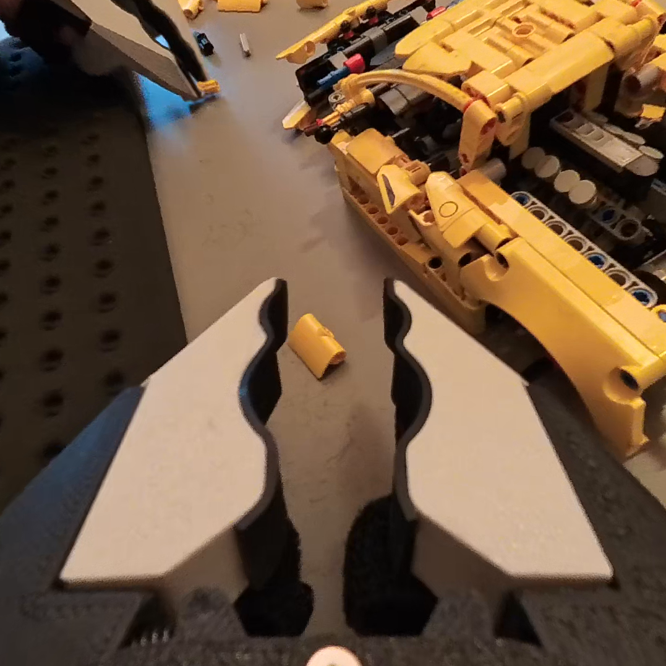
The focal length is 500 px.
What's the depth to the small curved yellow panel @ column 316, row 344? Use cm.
19.4

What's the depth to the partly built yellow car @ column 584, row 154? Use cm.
16.6

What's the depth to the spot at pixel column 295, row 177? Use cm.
25.9

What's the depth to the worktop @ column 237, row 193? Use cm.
26.4

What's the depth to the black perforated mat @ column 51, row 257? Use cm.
23.8

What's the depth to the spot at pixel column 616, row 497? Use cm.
7.2

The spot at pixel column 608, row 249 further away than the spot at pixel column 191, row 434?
Yep.

